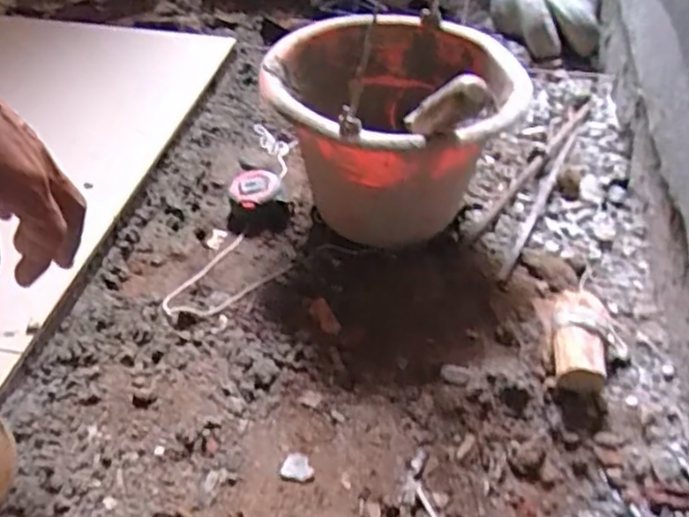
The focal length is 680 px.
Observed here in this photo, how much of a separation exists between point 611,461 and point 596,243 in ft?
0.81

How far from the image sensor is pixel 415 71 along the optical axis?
0.70 metres

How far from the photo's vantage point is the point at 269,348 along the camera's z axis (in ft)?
1.93

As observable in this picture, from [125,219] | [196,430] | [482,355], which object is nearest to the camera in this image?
[196,430]

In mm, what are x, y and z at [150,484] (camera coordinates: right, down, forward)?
(-143, 166, 498)

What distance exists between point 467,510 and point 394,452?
0.07 metres

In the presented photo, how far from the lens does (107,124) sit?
103.7 cm

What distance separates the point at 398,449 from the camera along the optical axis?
530 millimetres

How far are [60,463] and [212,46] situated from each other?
62.9 cm

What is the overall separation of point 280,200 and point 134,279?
0.545 feet

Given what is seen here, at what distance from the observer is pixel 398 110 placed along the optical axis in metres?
0.74

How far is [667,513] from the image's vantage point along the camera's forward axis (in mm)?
491

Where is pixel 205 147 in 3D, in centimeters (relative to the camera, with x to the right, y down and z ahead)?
(-16.3, -13.0, 79.5)

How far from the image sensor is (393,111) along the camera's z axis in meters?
0.74

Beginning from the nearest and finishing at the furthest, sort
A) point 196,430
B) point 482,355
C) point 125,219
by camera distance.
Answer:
point 196,430, point 482,355, point 125,219

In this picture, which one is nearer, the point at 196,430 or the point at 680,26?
the point at 196,430

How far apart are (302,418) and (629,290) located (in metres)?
0.34

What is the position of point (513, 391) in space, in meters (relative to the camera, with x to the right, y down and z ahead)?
(0.143, 0.112, 0.574)

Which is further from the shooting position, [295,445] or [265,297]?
[265,297]

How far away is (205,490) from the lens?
496 mm

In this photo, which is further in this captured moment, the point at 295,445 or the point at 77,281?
the point at 77,281

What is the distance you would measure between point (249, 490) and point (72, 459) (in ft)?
0.45

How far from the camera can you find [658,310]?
61.1 cm
